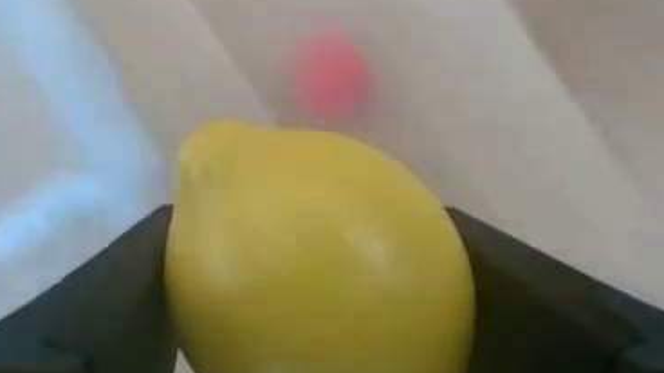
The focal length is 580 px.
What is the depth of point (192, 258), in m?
0.08
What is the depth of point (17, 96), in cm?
23.7
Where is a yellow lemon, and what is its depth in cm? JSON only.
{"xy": [322, 294], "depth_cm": 7.5}
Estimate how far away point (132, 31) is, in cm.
23.0
